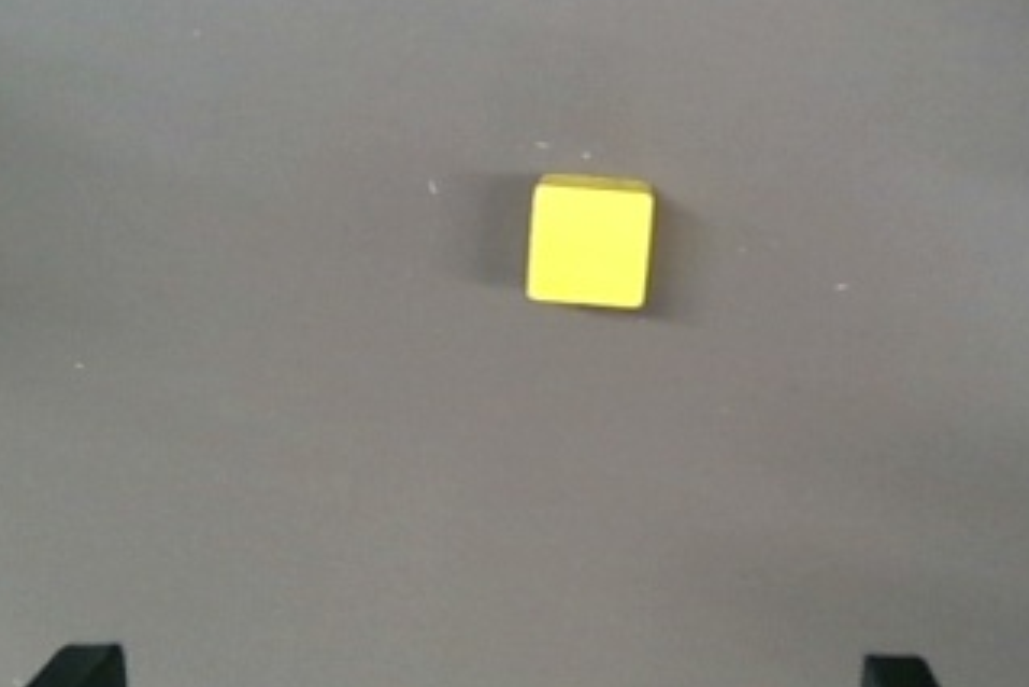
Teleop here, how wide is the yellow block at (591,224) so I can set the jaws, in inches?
2.0
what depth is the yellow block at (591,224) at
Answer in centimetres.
53.1
